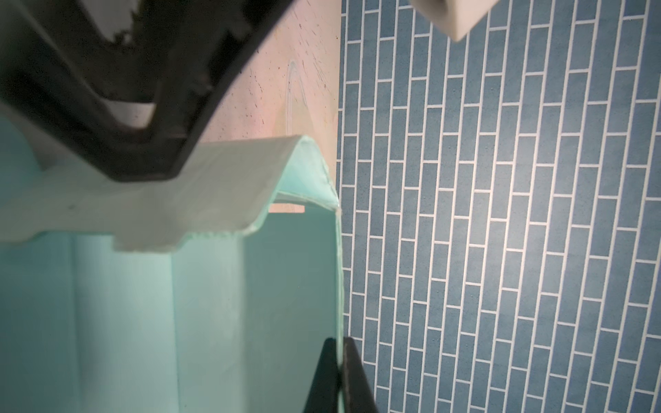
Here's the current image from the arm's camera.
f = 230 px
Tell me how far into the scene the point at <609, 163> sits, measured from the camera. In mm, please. 501
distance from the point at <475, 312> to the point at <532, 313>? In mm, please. 125
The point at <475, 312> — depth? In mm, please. 591
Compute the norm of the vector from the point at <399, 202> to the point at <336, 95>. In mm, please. 293
